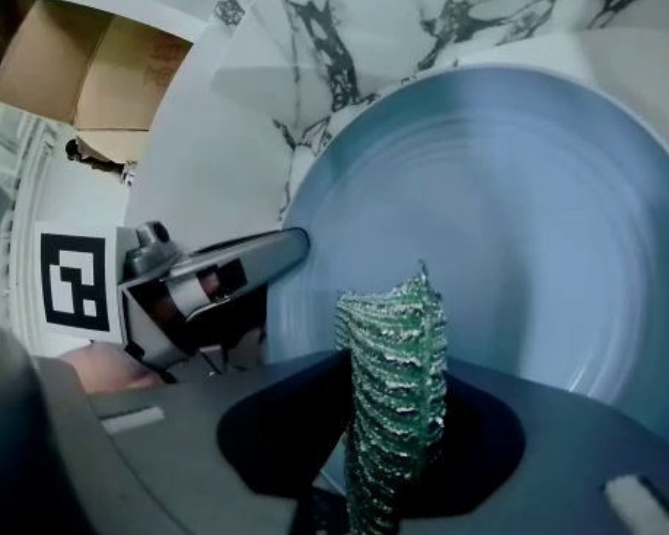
(1) Is pixel (x=209, y=277) more than 30 centimeters from where the picture was taken? Return a boolean.
Solution: False
(2) How far does pixel (x=496, y=88) lie from the point of view of this shot in cm? Just the number.
Solution: 6.5
(3) Who is nearer to the camera, pixel (x=553, y=309) or pixel (x=191, y=152)?
Solution: pixel (x=553, y=309)
